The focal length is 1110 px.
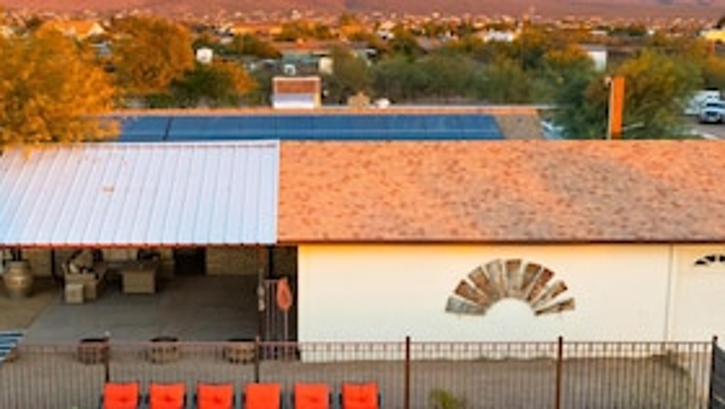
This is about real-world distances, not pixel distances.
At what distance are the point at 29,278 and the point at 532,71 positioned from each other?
187ft

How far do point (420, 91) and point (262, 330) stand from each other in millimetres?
51874

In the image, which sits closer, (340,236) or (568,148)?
(340,236)

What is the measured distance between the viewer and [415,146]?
25598 millimetres

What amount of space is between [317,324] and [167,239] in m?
3.42

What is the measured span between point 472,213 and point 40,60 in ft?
43.0

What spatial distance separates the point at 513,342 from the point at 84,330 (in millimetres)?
9446

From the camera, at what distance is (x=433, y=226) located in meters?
22.0

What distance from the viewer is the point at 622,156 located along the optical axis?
25305mm

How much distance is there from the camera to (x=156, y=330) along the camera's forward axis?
959 inches

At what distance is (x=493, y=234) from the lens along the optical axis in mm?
21709

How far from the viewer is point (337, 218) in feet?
72.8

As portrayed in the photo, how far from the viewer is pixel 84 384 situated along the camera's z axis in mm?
20016

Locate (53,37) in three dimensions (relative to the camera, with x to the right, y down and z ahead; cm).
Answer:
(-867, -468, 3100)

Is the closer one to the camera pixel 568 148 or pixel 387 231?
pixel 387 231

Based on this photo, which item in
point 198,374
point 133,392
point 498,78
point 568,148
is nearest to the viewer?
point 133,392

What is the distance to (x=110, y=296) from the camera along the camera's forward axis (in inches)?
1091

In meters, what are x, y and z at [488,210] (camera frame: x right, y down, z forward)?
(2.47, 0.15, 22.53)

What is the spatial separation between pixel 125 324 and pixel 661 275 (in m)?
11.5

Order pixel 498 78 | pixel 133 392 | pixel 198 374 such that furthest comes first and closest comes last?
pixel 498 78 → pixel 198 374 → pixel 133 392

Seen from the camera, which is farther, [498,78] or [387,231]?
[498,78]

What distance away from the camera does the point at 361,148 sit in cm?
2530

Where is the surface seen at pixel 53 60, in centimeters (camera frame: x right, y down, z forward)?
(-821, -381, 2930)
